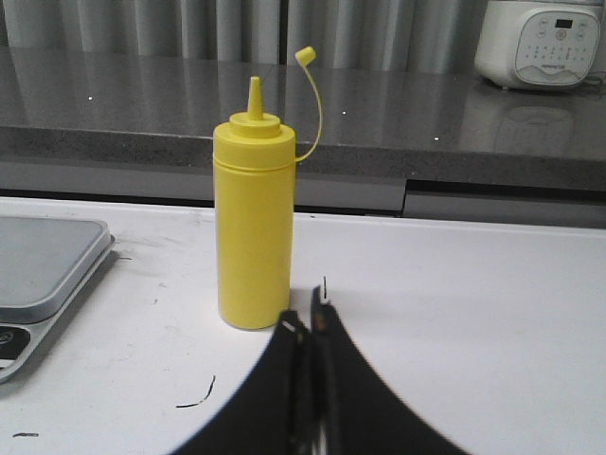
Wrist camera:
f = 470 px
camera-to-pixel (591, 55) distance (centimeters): 86
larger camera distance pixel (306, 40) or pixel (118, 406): pixel (306, 40)
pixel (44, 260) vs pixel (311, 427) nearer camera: pixel (311, 427)
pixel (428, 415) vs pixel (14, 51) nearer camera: pixel (428, 415)
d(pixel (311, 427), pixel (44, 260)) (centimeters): 39
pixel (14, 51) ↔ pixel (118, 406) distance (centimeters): 96
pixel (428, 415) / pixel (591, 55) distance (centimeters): 82
